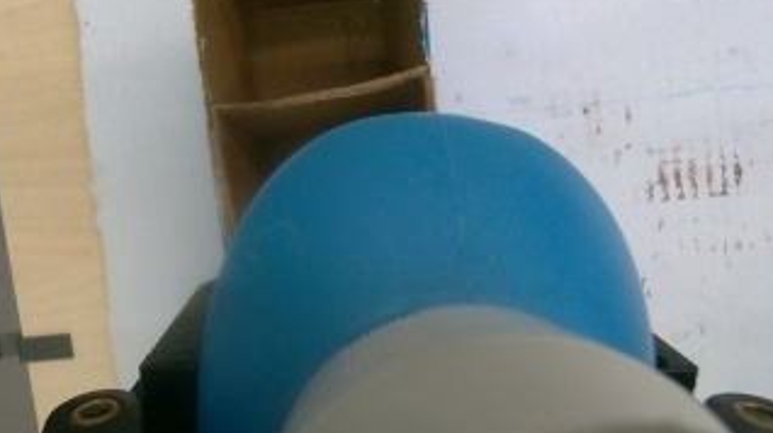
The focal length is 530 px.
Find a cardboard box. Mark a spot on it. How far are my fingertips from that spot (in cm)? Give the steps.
Where the fingertips would meet: pixel (385, 311), depth ≈ 11.4 cm
Cardboard box: pixel (309, 49), depth ≈ 38.5 cm
Forward = object depth - fingertip depth = 38.5 - 11.4 = 27.1 cm
Right of the fingertips ≈ -3.2 cm
Down from the fingertips ≈ -17.3 cm
Distance = √(forward² + right² + down²) = √(27.1² + (-3.2)² + (-17.3)²) = 32.3 cm
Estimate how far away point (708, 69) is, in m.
0.386
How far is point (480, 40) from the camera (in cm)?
38.7
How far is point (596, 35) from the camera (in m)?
0.385
